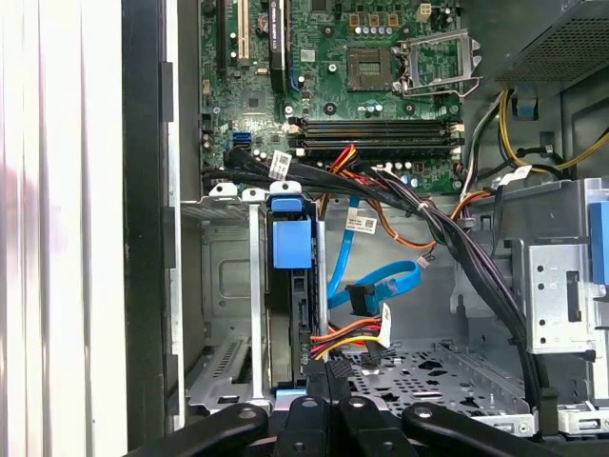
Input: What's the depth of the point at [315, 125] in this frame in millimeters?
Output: 346
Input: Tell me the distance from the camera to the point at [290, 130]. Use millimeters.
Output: 334
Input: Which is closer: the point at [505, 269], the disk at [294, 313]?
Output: disk at [294, 313]
